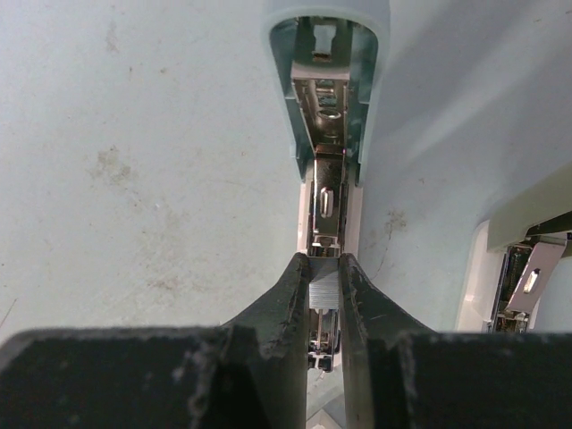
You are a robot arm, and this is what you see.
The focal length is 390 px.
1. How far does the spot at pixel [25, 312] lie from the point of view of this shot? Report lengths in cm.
22.8 cm from the camera.
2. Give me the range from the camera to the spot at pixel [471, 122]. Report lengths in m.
It's 0.175 m away.
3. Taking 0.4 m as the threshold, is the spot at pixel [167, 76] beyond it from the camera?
No
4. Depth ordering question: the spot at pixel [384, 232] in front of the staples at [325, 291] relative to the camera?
No
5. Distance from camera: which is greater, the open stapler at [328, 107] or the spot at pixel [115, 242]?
The spot at pixel [115, 242] is deeper.
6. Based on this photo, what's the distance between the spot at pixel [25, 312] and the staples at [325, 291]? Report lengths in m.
About 0.175 m apart.
